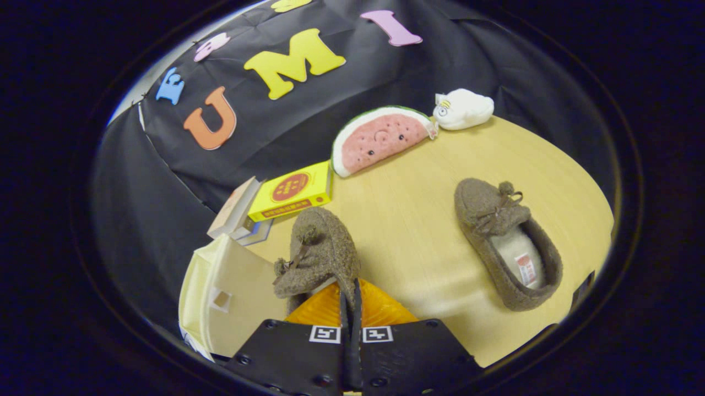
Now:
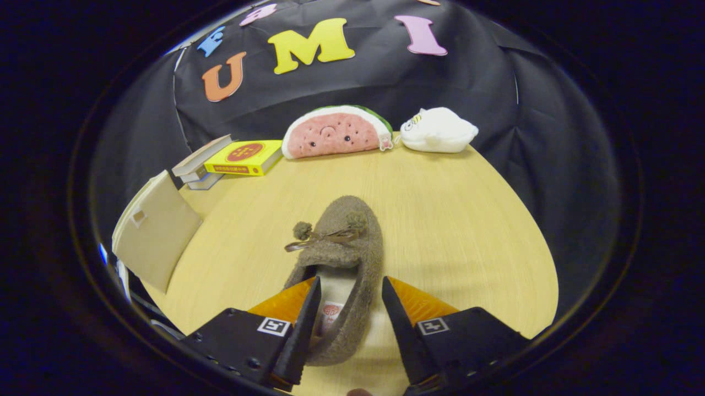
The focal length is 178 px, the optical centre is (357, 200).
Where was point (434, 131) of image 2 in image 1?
[469, 109]
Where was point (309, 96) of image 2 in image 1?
[321, 112]
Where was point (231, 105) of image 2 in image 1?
[236, 147]
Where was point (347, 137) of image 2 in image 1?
[401, 136]
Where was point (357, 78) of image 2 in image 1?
[360, 82]
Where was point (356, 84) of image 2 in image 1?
[363, 88]
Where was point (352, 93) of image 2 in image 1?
[361, 98]
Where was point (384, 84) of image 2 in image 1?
[384, 81]
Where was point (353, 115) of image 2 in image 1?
[396, 114]
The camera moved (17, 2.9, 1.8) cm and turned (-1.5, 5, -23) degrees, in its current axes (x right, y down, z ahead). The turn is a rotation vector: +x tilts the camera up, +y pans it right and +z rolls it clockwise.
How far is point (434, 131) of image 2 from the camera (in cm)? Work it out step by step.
In image 1: (469, 109)
Lens distortion: too large to triangulate
Depth ≈ 34.4 cm
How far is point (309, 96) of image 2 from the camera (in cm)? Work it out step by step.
In image 1: (321, 112)
Lens distortion: too large to triangulate
Depth ≈ 59.5 cm
